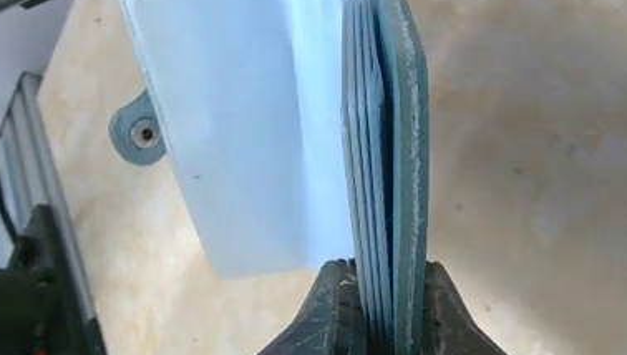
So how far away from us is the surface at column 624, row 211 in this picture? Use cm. 18.5cm.
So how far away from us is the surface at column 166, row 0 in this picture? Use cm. 17.7cm.
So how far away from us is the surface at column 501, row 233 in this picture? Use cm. 21.8cm.
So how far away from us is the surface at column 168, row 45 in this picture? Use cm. 18.4cm.
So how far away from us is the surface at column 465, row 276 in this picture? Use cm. 22.6cm.
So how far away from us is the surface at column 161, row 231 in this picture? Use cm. 42.1cm.
